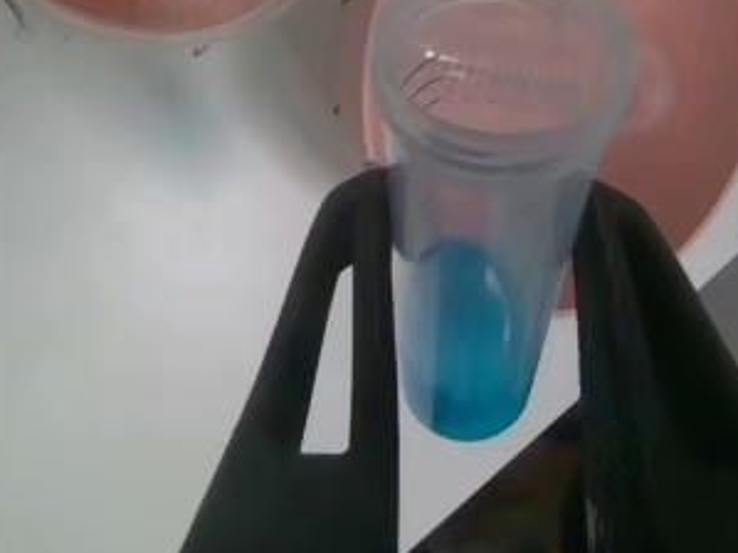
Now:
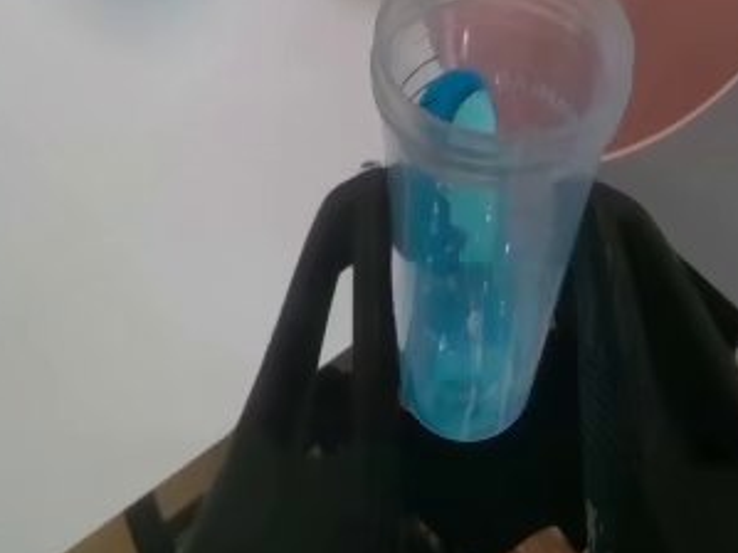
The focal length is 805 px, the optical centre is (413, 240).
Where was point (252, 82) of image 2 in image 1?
[245, 282]
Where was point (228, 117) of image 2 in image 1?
[224, 317]
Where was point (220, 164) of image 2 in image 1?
[220, 365]
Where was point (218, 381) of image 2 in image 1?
out of view
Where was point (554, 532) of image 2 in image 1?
out of view
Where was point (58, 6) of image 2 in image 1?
[65, 214]
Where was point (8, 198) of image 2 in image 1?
[17, 399]
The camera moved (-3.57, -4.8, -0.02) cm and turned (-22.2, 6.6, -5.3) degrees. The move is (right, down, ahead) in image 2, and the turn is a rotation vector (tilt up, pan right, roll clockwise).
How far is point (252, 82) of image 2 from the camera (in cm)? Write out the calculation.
Match in image 1: (245, 282)
Lens distortion: small
Corrected for the turn = (245, 282) rotated by (22.2, -6.6, 5.3) degrees = (142, -67)
Parallax in y = -67 - 82 = -149 px
Pixels from centre = -67 - 240 = -307 px
Depth = (focal length * move down - pixels from centre * move ahead) / parallax = (805 * (-4.8) - (-307) * (-0.02)) / (-149) = (-3864 - 6.14) / (-149) = -3870.14 / (-149) = 26.0 cm
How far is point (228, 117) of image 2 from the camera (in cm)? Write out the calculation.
Match in image 1: (224, 317)
Lens distortion: small
Corrected for the turn = (224, 317) rotated by (22.2, -6.6, 5.3) degrees = (119, -29)
Parallax in y = -29 - 117 = -146 px
Pixels from centre = -29 - 240 = -269 px
Depth = (focal length * move down - pixels from centre * move ahead) / parallax = (805 * (-4.8) - (-269) * (-0.02)) / (-146) = (-3864 - 5.38) / (-146) = -3869.38 / (-146) = 26.5 cm
